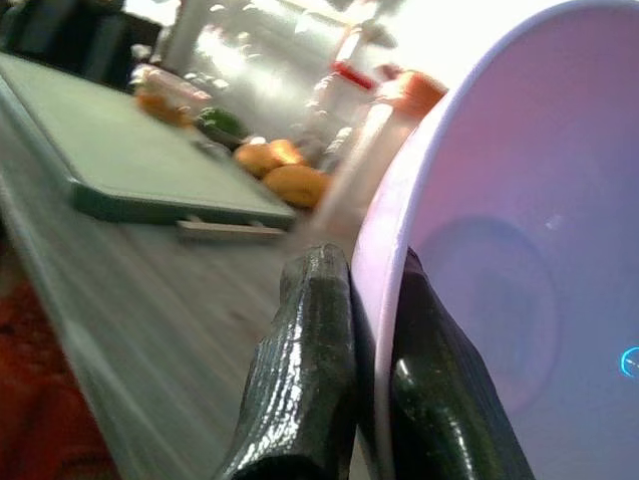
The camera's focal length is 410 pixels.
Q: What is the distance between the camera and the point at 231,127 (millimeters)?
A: 777 mm.
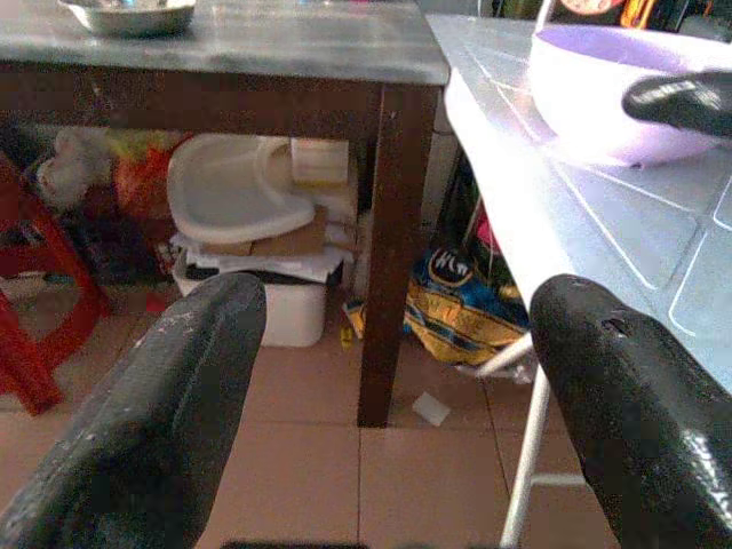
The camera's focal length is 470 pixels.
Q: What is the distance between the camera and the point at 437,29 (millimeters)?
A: 632 mm.
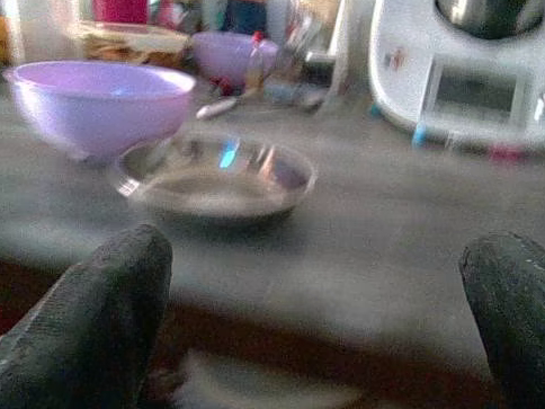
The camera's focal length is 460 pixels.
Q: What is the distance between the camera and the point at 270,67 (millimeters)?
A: 731 mm.
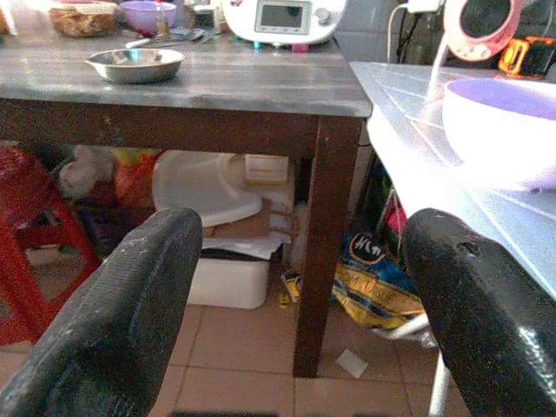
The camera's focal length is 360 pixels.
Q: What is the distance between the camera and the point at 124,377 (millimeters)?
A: 61 mm.
